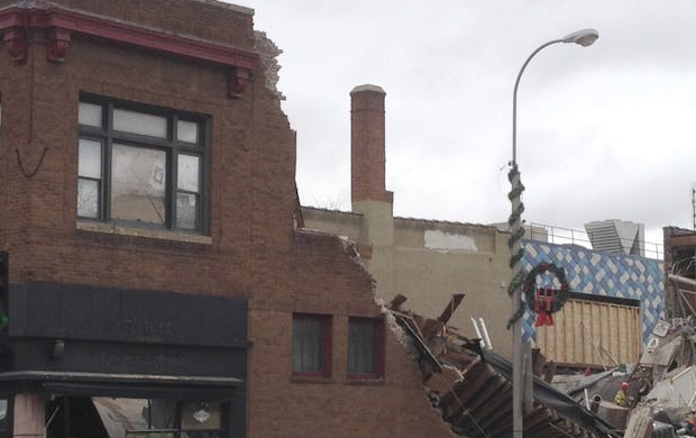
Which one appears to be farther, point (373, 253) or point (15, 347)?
point (373, 253)

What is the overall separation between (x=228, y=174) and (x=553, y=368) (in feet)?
57.5

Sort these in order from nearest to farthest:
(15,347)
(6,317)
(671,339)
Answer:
1. (6,317)
2. (15,347)
3. (671,339)

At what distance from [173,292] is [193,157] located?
2.65 meters

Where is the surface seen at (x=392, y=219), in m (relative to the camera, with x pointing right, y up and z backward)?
(1.40, -0.02, -46.71)

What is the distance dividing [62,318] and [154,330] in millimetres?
1841

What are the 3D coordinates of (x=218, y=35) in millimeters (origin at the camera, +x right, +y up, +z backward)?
(-2411, 3404, -27184)

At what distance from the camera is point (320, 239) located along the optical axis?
93.6 ft

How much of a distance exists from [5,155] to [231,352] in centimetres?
547

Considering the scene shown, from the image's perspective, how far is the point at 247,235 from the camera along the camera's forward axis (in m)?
27.2

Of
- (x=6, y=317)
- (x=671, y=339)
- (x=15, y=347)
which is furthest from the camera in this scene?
(x=671, y=339)

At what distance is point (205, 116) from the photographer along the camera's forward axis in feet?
88.5

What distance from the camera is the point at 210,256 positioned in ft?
87.2

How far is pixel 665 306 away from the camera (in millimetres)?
46634

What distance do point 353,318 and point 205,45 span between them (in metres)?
6.29

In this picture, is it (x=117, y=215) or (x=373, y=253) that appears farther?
(x=373, y=253)

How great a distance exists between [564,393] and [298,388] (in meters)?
7.98

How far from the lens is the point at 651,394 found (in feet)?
122

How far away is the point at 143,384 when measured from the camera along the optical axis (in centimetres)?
2525

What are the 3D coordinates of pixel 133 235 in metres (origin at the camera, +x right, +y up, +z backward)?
(-3.77, -0.28, -25.53)

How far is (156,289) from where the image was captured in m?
25.7

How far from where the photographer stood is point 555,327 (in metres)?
47.7

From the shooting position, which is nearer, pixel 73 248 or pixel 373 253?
pixel 73 248
